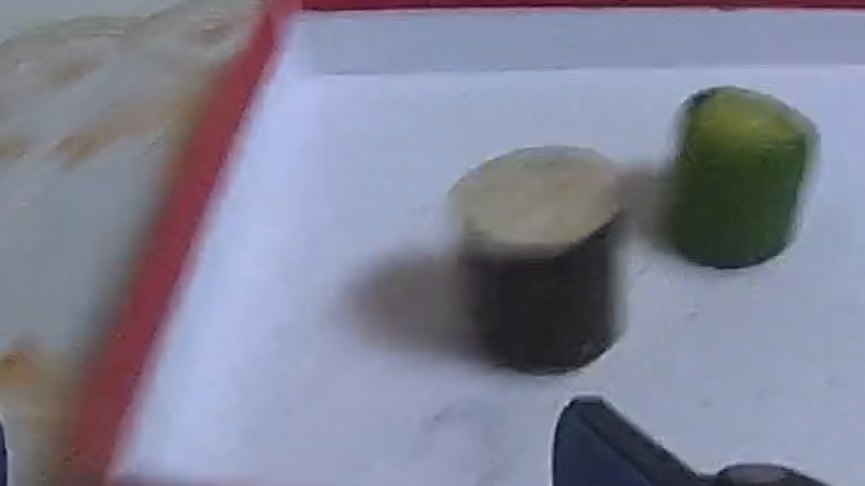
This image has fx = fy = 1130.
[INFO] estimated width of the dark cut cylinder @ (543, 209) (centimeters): 3
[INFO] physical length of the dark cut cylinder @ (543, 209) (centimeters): 5
